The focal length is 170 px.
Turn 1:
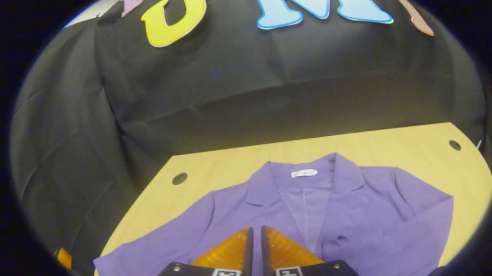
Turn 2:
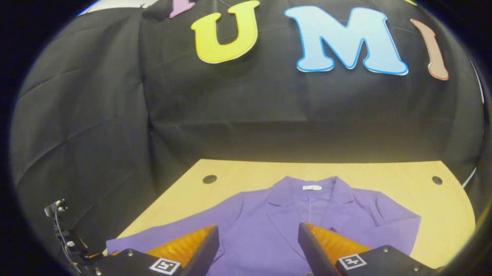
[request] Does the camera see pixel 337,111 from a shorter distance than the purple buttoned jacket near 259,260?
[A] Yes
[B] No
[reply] [B] No
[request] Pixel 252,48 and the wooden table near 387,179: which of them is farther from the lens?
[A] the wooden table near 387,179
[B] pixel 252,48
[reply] [B] pixel 252,48
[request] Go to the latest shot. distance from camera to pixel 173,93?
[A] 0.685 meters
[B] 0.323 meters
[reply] [A] 0.685 meters
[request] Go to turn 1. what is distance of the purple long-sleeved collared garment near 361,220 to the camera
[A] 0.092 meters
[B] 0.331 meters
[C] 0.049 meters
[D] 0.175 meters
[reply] [D] 0.175 meters
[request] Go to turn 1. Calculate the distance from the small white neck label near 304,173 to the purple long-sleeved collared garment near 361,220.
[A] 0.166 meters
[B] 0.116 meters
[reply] [A] 0.166 meters
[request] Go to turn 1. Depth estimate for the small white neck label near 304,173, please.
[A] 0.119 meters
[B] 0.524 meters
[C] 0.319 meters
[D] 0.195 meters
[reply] [C] 0.319 meters
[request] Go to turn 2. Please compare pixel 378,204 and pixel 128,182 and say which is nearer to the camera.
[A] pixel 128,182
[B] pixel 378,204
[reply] [B] pixel 378,204
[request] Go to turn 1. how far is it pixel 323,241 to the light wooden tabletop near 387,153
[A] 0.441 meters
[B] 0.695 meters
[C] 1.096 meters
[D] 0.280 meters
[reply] [D] 0.280 meters
